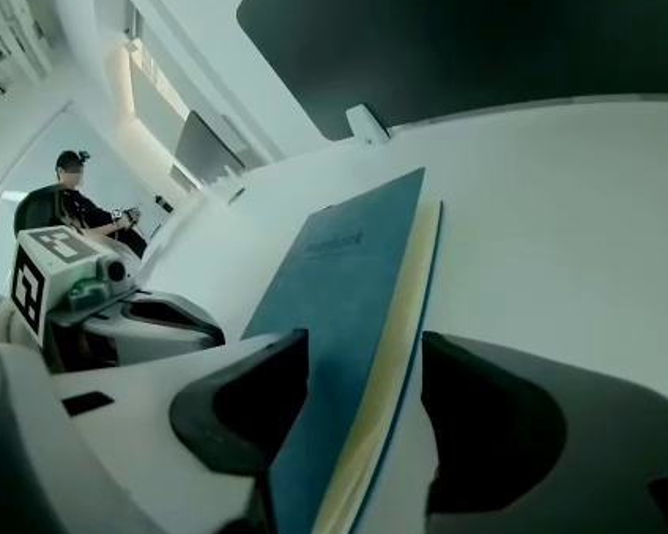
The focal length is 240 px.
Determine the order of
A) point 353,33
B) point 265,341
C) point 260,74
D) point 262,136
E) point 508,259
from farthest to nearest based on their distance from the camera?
point 262,136 → point 260,74 → point 353,33 → point 508,259 → point 265,341

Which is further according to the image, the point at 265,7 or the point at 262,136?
the point at 262,136

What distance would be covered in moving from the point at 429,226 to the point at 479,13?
0.567ft

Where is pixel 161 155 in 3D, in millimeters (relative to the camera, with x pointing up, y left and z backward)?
(1028, 1767, -1982)

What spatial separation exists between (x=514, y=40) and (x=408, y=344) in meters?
0.231

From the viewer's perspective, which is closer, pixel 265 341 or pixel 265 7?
pixel 265 341

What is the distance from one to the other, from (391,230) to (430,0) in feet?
0.618

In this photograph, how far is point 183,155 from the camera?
93.3cm

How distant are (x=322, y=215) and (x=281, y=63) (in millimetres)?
214

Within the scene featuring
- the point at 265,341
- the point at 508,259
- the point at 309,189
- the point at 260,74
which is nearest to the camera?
the point at 265,341

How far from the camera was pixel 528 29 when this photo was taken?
0.280ft

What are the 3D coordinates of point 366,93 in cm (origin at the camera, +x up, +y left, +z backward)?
(19.3, -3.4, -22.2)

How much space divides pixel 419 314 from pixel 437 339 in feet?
0.167

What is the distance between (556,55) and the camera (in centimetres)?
8.9

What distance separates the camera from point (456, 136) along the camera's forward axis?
0.193 metres

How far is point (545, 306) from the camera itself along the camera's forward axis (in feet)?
0.307

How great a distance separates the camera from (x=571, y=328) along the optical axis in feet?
0.269

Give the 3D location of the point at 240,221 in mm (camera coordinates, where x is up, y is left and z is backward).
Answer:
(81, 176, -432)

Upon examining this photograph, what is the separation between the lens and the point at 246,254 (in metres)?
0.333

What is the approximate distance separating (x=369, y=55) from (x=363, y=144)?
4.81 inches

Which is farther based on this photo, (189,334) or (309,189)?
(309,189)

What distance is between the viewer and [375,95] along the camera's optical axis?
21.8 cm

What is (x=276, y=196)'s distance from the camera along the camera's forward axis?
0.392 m
